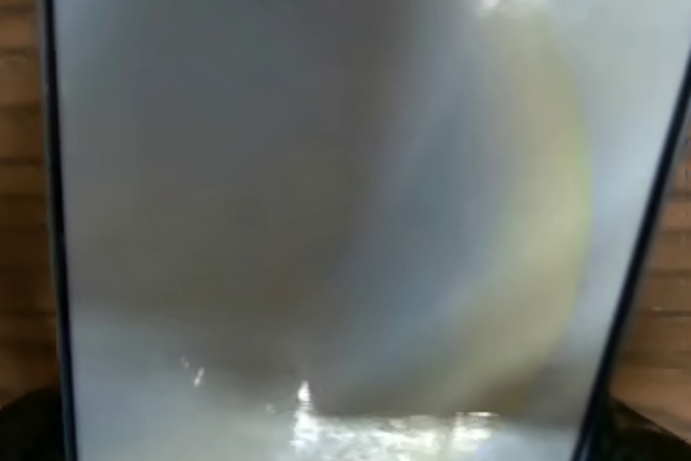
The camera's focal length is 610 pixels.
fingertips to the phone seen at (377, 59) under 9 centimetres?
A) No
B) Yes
B) Yes
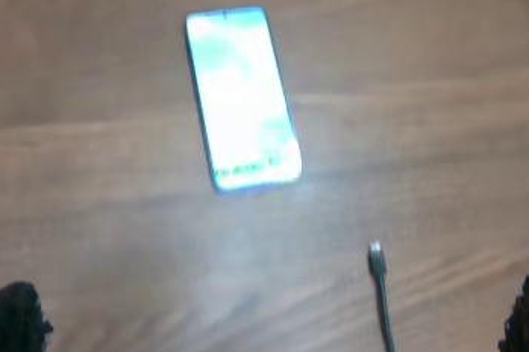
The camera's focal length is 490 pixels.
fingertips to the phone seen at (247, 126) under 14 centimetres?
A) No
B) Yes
A) No
